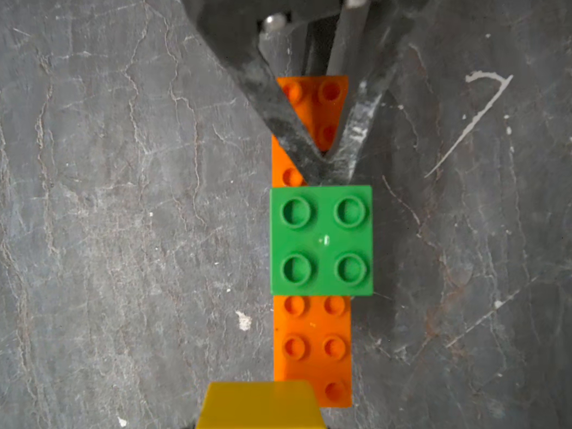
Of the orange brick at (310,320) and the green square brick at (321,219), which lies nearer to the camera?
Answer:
green square brick
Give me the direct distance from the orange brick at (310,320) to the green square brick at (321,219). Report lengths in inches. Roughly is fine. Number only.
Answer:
2
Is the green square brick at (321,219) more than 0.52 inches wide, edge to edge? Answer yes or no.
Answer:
yes
